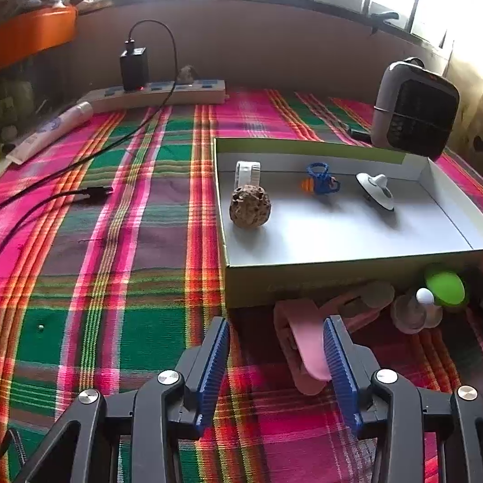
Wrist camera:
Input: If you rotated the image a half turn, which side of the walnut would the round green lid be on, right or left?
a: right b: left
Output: b
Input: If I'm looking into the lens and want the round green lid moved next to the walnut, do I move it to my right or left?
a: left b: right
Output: b
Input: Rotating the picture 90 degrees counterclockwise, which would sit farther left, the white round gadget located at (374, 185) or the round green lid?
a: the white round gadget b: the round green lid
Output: a
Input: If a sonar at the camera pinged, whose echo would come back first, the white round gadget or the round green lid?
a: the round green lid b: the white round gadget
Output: a
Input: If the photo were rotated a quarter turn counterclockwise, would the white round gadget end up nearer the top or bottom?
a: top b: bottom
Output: a
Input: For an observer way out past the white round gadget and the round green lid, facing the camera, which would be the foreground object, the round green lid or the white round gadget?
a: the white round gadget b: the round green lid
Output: a
